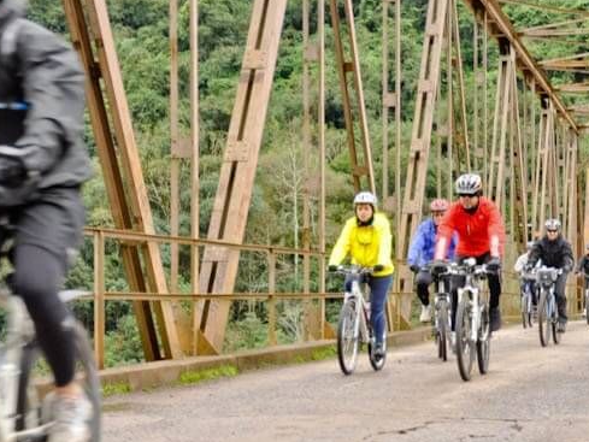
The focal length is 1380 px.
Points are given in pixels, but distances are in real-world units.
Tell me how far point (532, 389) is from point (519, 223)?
22963 mm

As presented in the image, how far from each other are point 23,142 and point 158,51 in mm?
30627

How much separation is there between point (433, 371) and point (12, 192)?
7.00m

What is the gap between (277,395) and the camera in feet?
26.4

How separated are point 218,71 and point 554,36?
12249 mm

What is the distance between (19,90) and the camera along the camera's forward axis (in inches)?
144

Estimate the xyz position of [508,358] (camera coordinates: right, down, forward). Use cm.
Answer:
(192, 123, 1231)

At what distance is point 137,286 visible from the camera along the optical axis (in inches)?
362

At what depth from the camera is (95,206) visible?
3624 cm

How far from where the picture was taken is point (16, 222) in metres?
3.62

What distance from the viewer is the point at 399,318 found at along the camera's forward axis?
16.6 metres

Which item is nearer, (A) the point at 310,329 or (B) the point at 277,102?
(A) the point at 310,329

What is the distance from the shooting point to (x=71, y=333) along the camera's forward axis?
12.2ft

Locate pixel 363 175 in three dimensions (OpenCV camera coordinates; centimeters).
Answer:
(76, -51, 1531)

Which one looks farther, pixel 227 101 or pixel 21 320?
pixel 227 101

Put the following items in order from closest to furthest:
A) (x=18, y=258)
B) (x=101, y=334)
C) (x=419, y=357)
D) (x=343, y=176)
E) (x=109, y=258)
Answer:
(x=18, y=258), (x=101, y=334), (x=419, y=357), (x=109, y=258), (x=343, y=176)

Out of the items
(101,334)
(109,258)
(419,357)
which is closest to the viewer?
(101,334)

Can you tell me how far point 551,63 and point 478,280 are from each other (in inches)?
894

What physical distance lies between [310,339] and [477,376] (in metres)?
4.48

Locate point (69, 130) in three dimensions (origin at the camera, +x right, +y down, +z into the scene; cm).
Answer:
(-56, -23, 353)

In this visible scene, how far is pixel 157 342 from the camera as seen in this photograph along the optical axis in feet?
32.1

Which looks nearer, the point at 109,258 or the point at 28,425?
the point at 28,425

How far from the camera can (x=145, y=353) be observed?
9.86 meters
